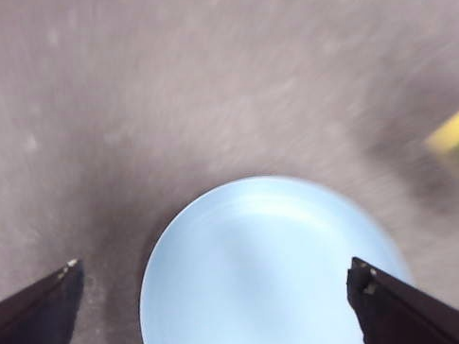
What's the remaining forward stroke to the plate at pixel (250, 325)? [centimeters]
15 cm

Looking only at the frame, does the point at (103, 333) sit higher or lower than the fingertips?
lower

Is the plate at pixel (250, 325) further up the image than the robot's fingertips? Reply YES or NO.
NO

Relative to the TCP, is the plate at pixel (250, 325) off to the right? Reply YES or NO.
YES

